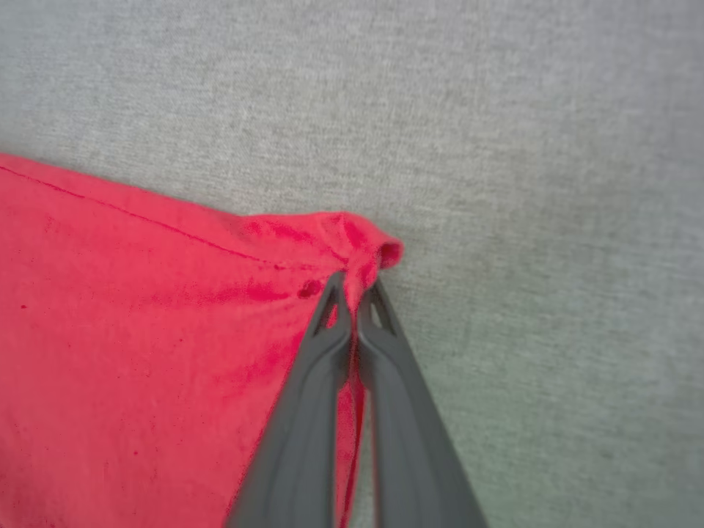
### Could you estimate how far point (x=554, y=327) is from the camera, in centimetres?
11.2 cm

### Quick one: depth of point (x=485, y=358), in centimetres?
11.4 cm

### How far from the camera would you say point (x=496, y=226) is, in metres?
0.118 m

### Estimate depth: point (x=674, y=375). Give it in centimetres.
10.5 cm

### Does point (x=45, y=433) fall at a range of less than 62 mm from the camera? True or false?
false

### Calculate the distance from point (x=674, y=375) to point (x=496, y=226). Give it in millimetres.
69 mm

